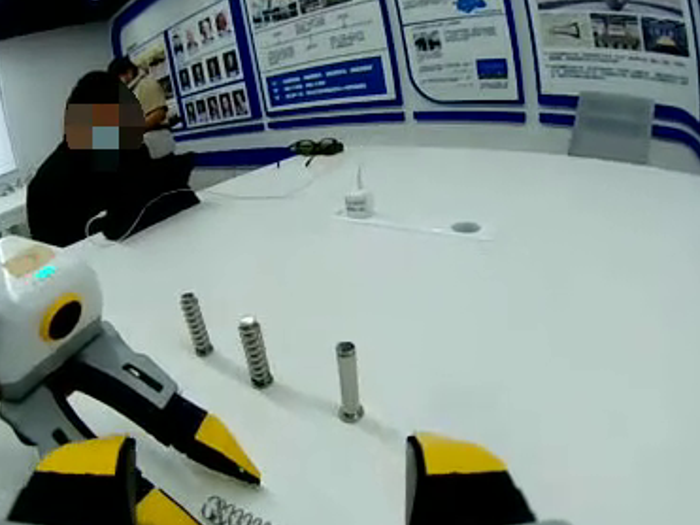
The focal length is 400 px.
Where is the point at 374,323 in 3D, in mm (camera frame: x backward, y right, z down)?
(-353, 23, 55)

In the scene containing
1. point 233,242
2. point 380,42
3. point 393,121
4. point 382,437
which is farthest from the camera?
point 393,121

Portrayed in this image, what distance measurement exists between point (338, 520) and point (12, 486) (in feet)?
0.76

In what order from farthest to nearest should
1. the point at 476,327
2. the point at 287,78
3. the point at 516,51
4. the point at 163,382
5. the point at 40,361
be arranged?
the point at 287,78 > the point at 516,51 > the point at 476,327 > the point at 163,382 > the point at 40,361

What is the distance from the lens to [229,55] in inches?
113.76

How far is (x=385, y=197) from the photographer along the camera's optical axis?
70.7 cm

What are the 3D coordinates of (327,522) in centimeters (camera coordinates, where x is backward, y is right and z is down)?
(-18.0, -0.6, 13.8)

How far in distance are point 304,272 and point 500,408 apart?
284 millimetres

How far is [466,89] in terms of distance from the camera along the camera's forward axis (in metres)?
2.05

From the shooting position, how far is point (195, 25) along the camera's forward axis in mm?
2936

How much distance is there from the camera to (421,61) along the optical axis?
2110 mm

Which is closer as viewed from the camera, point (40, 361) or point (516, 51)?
point (40, 361)

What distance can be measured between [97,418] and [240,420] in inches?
4.77

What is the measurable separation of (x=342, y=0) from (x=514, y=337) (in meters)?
2.54

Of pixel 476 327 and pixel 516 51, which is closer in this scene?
pixel 476 327

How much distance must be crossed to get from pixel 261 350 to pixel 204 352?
0.08m

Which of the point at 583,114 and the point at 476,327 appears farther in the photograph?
the point at 583,114

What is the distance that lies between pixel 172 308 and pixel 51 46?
5142mm

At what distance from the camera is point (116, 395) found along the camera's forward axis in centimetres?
18.5

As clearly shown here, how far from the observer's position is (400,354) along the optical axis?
12.22 inches

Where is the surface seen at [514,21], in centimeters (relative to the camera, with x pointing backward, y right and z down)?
(-169.3, 93.3, -123.2)

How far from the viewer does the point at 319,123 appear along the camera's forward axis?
9.023ft

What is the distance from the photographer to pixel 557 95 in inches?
69.35
